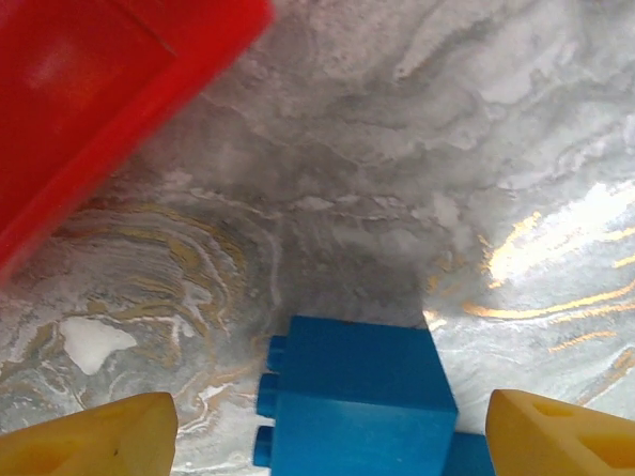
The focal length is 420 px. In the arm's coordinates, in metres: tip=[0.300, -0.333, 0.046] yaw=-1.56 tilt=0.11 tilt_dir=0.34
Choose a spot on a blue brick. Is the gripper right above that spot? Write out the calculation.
Blue brick: at (356, 423)
Going straight down, the gripper lands at: (329, 415)
Error right in the picture ≈ 0.006 m
Error up in the picture ≈ 0.002 m
Picture right, in the arm's axes = (cos(yaw), sin(yaw)) = (cos(-1.56), sin(-1.56)) = (0.011, -1.000)
Picture up, in the arm's axes = (-sin(yaw), cos(yaw)) = (1.000, 0.011)
Move = error right · picture right + error up · picture up = 0.006 · (0.011, -1.000) + 0.002 · (1.000, 0.011) = (0.002, -0.006) m
New position = tip + move = (0.300, -0.333) + (0.002, -0.006) = (0.302, -0.339) m
Distance to move = √(0.002² + (-0.006)²) = 0.006 m
Lined up (within 0.02 m)? 0.006 < 0.02, so yes
